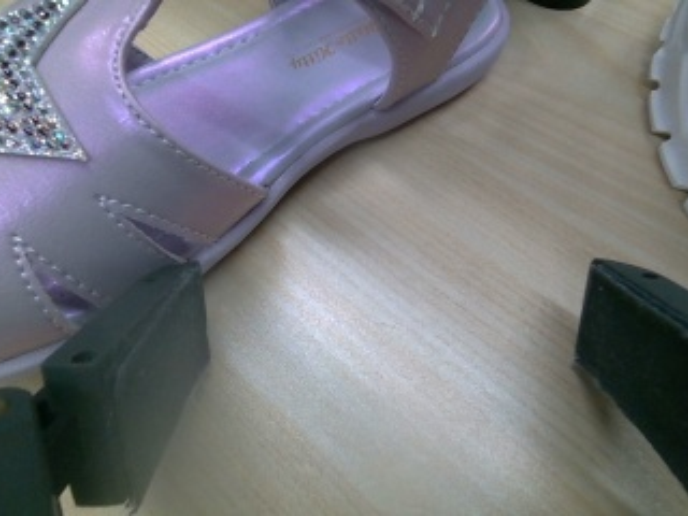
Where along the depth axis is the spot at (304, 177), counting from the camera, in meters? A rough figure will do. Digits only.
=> 0.13
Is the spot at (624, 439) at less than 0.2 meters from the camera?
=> Yep.
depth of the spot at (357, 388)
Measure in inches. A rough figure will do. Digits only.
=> 4
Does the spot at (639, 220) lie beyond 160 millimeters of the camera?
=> Nope.
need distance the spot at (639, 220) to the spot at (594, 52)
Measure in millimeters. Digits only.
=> 64
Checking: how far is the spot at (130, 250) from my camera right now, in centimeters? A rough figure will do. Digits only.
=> 8
